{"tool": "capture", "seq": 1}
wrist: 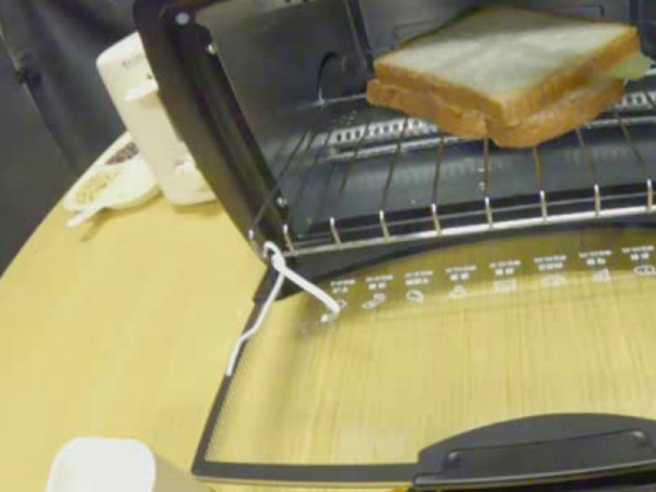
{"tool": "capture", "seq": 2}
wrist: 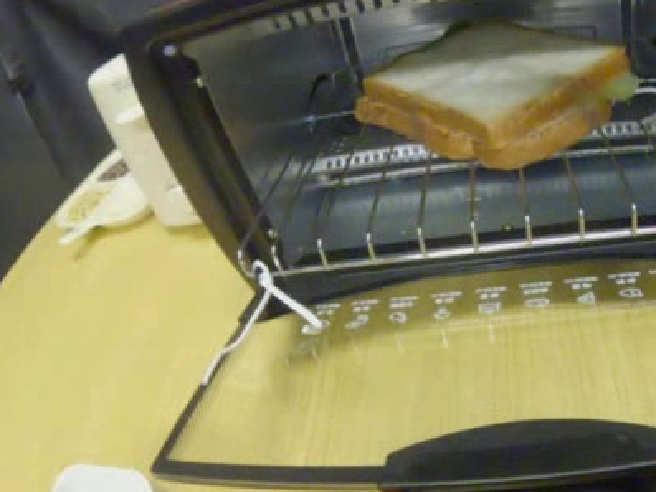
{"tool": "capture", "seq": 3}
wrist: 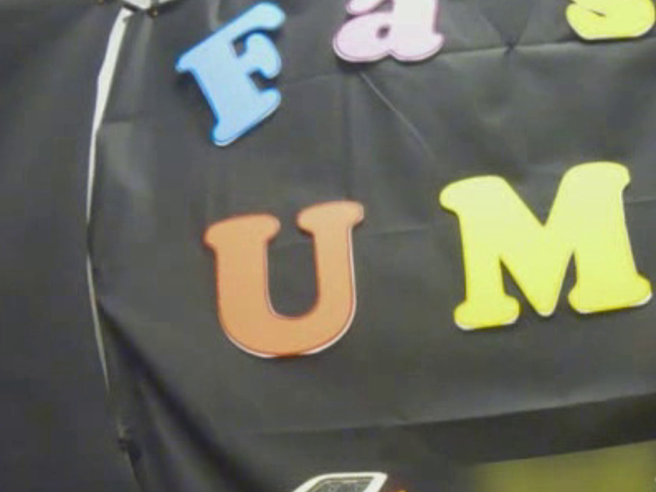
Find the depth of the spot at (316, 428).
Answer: 91.0 centimeters
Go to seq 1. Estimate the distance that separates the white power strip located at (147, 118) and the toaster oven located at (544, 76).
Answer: 24.7 centimeters
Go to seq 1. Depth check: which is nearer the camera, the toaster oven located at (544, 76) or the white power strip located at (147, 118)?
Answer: the toaster oven
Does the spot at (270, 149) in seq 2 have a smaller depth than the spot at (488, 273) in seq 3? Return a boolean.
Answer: true
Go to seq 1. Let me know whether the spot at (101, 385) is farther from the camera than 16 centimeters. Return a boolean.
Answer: true
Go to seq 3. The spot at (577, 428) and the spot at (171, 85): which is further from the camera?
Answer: the spot at (171, 85)
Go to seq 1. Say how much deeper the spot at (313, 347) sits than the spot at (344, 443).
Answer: 5.2 centimeters
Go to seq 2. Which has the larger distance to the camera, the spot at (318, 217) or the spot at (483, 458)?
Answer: the spot at (318, 217)
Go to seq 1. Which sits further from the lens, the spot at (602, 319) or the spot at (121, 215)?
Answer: the spot at (121, 215)
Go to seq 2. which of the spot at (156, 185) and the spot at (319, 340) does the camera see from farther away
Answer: the spot at (156, 185)
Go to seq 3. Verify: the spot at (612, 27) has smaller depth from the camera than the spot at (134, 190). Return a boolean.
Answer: true
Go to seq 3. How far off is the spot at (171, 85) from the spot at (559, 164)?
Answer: 95.2 centimeters
